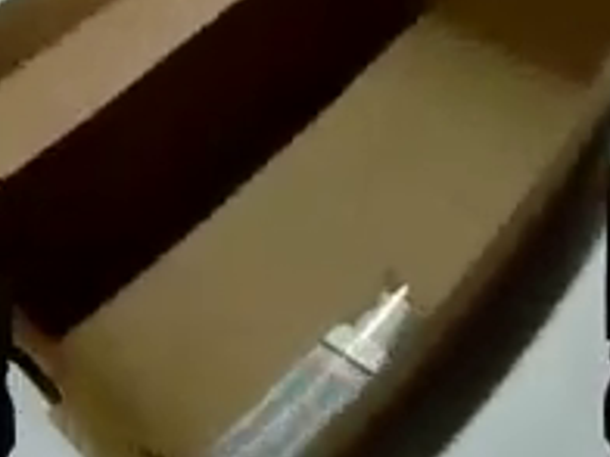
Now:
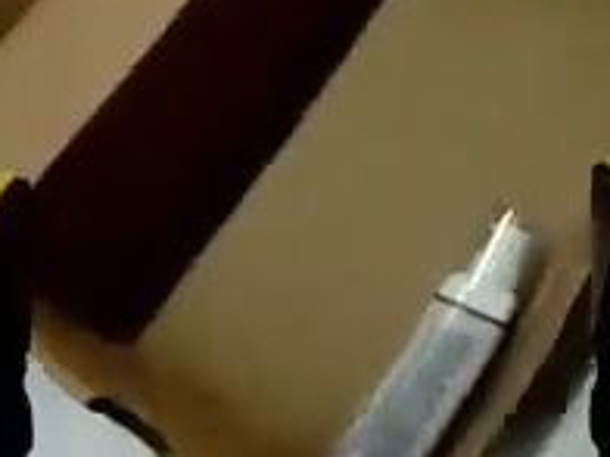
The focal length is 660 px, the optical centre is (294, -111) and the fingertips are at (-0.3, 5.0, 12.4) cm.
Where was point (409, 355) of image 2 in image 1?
[286, 385]
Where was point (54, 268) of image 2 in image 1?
[20, 267]
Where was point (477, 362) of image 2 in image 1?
[341, 401]
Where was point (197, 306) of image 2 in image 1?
[118, 319]
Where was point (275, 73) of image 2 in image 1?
[225, 139]
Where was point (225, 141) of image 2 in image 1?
[172, 186]
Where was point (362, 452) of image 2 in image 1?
out of view
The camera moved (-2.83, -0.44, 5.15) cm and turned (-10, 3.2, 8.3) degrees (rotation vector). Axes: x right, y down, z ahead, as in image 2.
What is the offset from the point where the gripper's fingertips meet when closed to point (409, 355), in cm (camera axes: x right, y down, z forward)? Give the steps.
In image 1: (286, 385)
Lens distortion: too large to triangulate
Depth: about 17.5 cm
Right of the camera: about 3.8 cm
Down from the camera: about 15.4 cm
From the fingertips = (right, down, depth) - fingertips = (3.8, 15.4, 17.5) - (-0.3, 5.0, 12.4) = (4.1, 10.4, 5.1) cm
Would the fingertips close on that exact spot? no
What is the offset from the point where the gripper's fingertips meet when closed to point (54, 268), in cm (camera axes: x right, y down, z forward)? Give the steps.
In image 1: (20, 267)
Lens distortion: too large to triangulate
Depth: about 19.6 cm
Right of the camera: about -8.6 cm
Down from the camera: about 13.6 cm
From the fingertips = (right, down, depth) - fingertips = (-8.6, 13.6, 19.6) - (-0.3, 5.0, 12.4) = (-8.3, 8.6, 7.2) cm
Would the fingertips close on that exact spot? no
